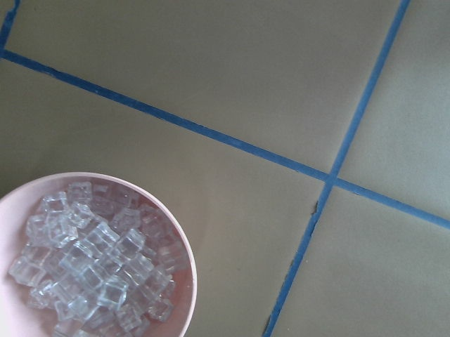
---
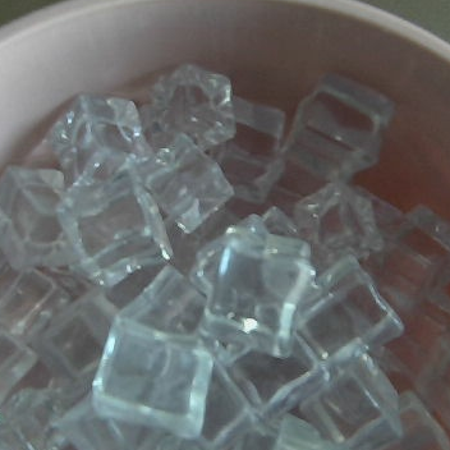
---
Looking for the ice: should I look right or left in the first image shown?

left

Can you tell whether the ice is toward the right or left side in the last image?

left

